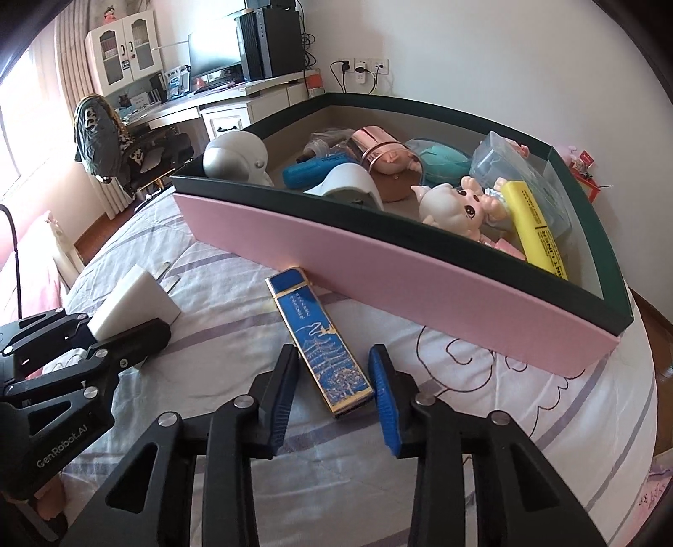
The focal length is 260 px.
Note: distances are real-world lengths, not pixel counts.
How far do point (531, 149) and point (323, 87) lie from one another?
125.6 centimetres

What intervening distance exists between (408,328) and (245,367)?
0.08 meters

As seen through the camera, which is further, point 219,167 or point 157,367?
point 219,167

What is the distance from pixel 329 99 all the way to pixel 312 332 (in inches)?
11.47

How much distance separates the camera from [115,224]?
5.174 feet

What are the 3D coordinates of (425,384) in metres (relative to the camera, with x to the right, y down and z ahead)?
(0.044, 0.045, 0.109)

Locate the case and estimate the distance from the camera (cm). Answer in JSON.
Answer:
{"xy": [320, 337], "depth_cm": 11.5}

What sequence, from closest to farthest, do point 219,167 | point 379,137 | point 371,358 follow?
point 371,358
point 219,167
point 379,137

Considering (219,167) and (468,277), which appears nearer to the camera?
(468,277)

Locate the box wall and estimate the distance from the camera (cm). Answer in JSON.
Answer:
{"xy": [379, 290], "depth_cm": 12.3}

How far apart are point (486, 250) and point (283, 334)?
10.1 centimetres

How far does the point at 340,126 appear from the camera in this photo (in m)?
0.28

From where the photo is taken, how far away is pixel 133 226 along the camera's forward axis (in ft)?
0.67

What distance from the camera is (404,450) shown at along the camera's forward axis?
0.06 metres

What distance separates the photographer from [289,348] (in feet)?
0.37

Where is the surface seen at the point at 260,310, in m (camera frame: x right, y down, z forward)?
(-0.039, 0.012, 0.139)

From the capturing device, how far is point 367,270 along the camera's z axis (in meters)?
0.12

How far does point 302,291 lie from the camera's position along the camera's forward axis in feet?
0.42

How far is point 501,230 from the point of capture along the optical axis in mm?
128
